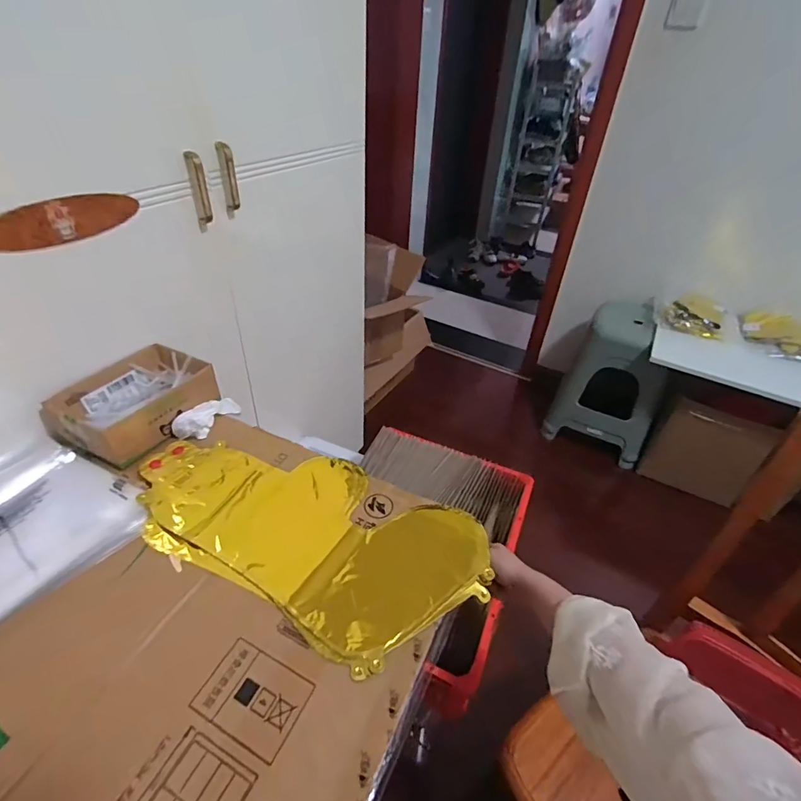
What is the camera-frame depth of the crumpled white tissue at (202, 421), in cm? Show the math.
Opposite edges: (173, 435), (237, 404)
Physical size parallel to the image plane: about 10.7 cm
Size in pixels = sqrt((237 - 173)^2 + (435 - 404)^2) = 71 px
Focal length: about 430 px
Distance = focal length * physical size / size in pixels = 430 * 10.7 / 71 = 64.8 cm
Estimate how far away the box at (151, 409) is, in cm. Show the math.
Opposite edges: (59, 443), (211, 364)
Physical size parallel to the image plane: about 25.0 cm
Size in pixels = sqrt((211 - 59)^2 + (443 - 364)^2) = 171 px
Distance = focal length * physical size / size in pixels = 430 * 25.0 / 171 = 62.9 cm
